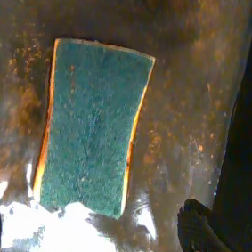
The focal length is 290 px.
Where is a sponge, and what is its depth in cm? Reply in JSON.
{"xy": [93, 125], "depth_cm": 14.9}
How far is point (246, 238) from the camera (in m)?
0.067
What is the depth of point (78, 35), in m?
0.169
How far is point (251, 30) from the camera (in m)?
0.175
